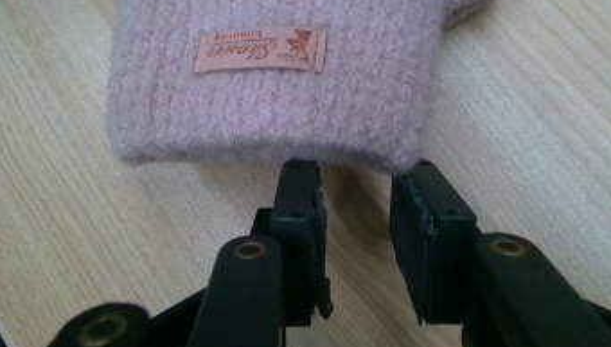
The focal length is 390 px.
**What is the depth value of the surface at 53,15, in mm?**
It's about 135 mm away.

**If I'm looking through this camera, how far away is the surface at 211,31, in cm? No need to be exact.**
Maybe 9 cm.

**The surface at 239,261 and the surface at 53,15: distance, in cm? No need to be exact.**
I get 12 cm.

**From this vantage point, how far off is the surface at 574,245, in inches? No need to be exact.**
Looks like 4 in.

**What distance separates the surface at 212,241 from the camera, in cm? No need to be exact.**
Looks like 12 cm.

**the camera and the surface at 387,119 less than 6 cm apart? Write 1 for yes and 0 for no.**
0

